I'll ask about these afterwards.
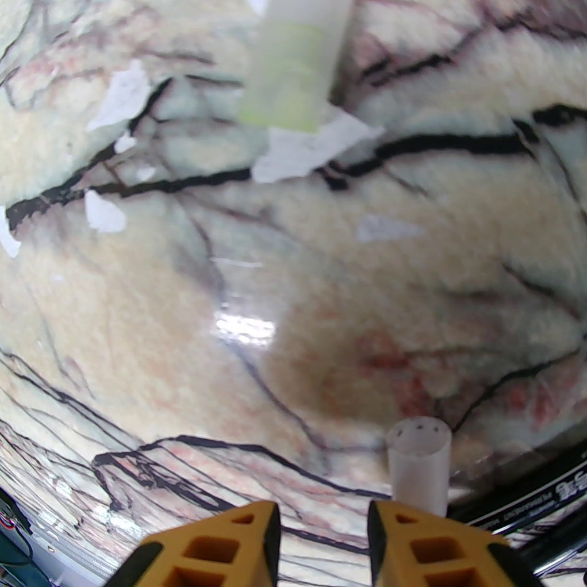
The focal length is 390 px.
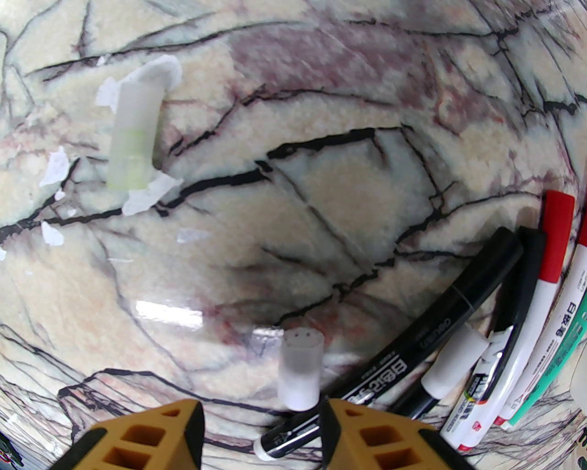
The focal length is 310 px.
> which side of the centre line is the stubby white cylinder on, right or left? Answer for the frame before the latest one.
Right
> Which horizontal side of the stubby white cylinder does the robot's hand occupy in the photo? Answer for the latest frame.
Right
